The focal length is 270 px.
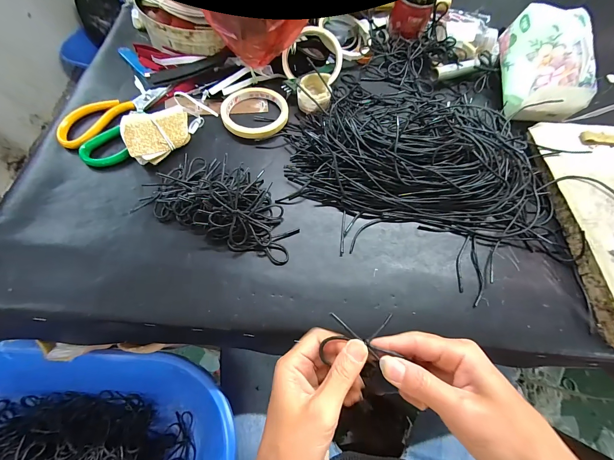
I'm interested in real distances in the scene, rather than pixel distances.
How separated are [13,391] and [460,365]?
65.7cm

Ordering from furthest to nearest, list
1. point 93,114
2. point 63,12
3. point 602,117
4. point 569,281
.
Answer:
point 63,12 → point 602,117 → point 93,114 → point 569,281

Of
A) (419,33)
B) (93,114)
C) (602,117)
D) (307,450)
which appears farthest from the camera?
(602,117)

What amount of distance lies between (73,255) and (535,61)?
0.651m

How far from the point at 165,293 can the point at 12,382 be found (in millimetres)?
410

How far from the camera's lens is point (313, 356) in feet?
0.734

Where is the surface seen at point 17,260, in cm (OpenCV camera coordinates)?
(-29.7, 3.2, 28.0)

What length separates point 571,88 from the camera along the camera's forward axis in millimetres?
373

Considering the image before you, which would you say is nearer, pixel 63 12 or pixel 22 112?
pixel 22 112

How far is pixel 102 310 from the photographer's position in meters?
0.269

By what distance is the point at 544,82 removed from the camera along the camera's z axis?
1.238 feet

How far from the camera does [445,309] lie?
0.296 m

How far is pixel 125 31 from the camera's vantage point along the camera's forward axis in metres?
0.457

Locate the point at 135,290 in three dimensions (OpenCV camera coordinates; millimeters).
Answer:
(-177, 63, 283)

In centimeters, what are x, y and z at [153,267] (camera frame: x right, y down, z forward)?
(-16.6, 4.1, 29.6)

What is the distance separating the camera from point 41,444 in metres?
0.394

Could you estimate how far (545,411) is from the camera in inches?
34.12

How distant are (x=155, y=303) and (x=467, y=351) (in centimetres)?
28.3

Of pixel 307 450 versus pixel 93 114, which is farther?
pixel 93 114

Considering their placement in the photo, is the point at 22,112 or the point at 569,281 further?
the point at 22,112

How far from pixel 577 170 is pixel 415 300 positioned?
293mm

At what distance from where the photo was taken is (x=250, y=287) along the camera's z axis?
0.294 meters

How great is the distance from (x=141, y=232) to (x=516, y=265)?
0.443 meters
